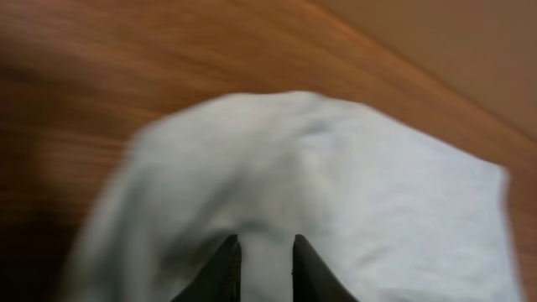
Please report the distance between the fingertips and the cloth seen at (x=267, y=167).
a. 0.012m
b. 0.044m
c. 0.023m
b
